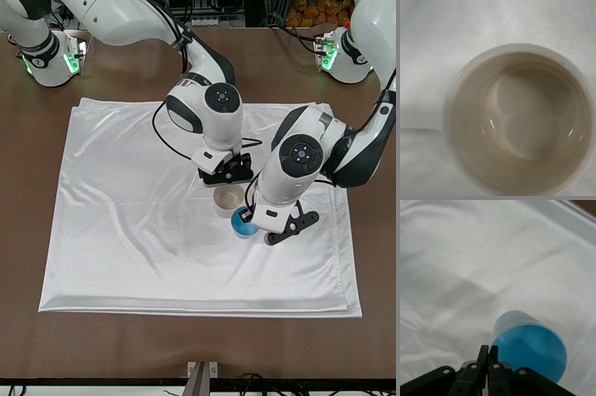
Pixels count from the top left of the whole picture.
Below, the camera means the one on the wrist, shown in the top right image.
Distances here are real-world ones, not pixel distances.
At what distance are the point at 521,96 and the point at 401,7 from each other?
0.134m

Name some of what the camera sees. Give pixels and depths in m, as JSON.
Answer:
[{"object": "mug", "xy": [520, 121], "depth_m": 0.240}]

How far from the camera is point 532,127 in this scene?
0.239 metres

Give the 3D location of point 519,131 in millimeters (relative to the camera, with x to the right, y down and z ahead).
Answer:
(18, 27, 241)

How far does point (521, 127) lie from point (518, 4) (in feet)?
0.344

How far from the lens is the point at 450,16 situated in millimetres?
268

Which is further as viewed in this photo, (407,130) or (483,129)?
(407,130)

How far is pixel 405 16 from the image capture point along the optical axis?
27.6 centimetres

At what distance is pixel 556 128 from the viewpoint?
0.235 meters

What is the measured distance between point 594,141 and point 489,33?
0.130 m

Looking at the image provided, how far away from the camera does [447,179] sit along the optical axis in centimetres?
27.3

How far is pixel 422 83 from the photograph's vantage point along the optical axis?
0.902 feet

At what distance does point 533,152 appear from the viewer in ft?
0.789

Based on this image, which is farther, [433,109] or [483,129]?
[433,109]

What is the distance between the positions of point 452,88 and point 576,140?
0.109 metres

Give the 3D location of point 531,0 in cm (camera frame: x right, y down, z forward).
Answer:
(2.9, -8.4, 25.1)

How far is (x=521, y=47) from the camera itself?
23.9cm
